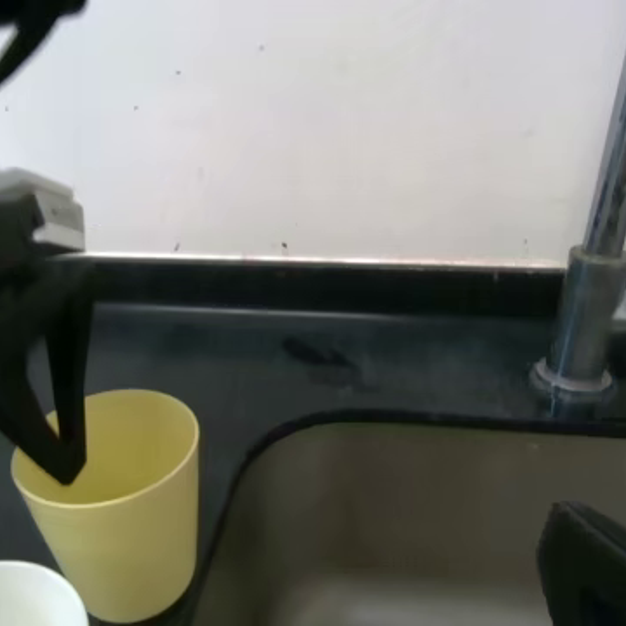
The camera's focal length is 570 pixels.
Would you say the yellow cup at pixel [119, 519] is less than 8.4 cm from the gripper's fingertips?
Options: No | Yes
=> No
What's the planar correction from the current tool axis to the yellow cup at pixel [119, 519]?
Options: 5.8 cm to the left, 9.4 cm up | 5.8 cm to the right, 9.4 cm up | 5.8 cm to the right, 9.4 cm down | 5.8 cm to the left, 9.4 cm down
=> 5.8 cm to the left, 9.4 cm down
